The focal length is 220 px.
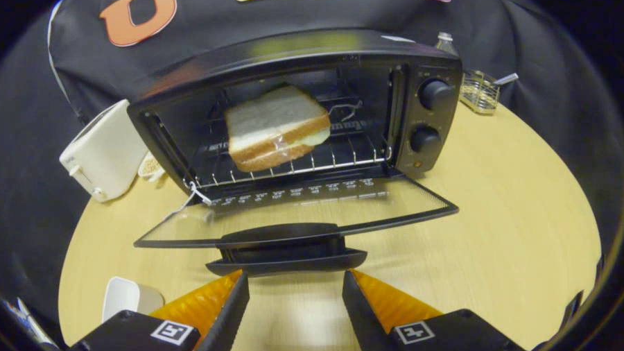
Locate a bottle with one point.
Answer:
(445,41)

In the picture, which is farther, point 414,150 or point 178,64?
point 178,64

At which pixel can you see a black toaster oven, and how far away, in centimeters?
(307, 55), 16.3 centimeters

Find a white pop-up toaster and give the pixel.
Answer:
(105, 151)

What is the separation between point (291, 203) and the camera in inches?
11.19

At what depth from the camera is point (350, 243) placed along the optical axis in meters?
0.234

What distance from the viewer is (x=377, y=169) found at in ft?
0.937

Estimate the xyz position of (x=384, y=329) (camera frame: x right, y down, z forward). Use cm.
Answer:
(3.3, 7.4, 6.9)

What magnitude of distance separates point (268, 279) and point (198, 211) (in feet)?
0.512

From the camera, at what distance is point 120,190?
1.090ft

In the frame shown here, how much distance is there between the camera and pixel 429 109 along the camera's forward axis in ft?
0.639

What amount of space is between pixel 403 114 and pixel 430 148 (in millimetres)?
59

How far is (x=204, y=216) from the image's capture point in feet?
0.921

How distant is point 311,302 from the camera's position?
188 millimetres

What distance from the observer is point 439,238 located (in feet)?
0.731

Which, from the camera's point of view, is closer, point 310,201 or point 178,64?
point 310,201

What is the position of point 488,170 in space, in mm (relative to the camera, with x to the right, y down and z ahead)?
(292, -14, 281)

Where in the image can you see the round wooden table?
(514,211)

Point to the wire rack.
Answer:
(292, 166)

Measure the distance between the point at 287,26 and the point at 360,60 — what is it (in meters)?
0.504

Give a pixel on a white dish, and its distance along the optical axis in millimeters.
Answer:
(130,296), 175 millimeters

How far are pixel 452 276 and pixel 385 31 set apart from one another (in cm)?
73.2
